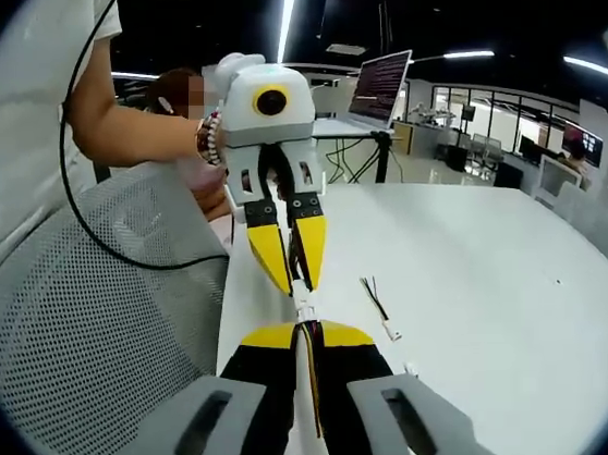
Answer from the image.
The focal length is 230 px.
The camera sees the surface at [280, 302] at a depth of 26.1 cm.
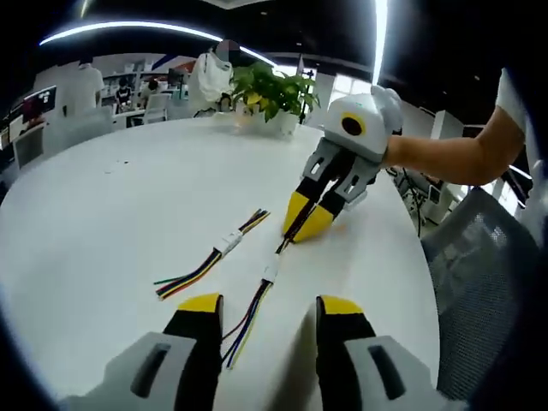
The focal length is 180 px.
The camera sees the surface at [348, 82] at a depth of 386.9 cm.
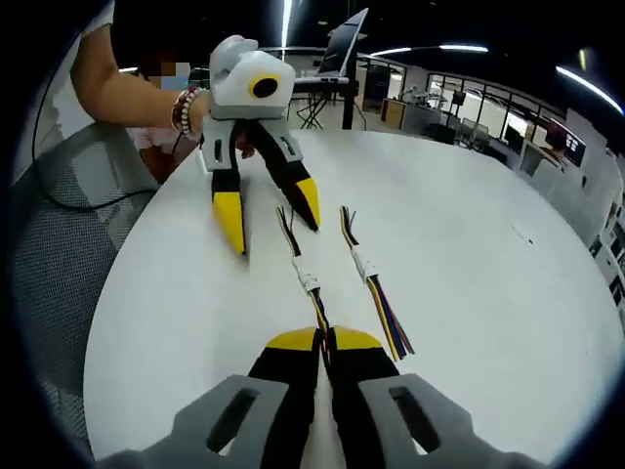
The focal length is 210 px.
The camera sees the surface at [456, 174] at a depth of 36.8 cm.
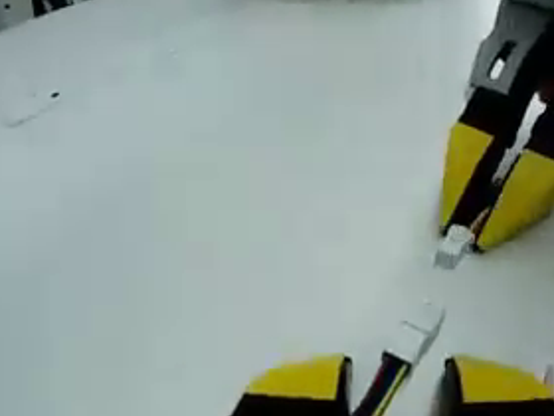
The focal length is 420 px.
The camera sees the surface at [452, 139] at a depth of 17.4 cm.
